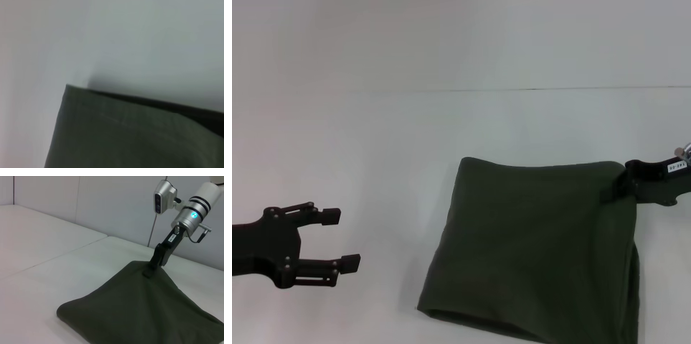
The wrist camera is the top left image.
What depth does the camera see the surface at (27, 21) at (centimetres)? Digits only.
45.7
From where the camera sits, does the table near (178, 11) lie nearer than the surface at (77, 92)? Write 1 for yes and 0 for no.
1
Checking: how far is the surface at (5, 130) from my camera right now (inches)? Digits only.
17.7
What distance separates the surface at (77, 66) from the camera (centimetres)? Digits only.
37.1
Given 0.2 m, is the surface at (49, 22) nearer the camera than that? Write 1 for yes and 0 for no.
0
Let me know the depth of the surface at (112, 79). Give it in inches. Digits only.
13.0
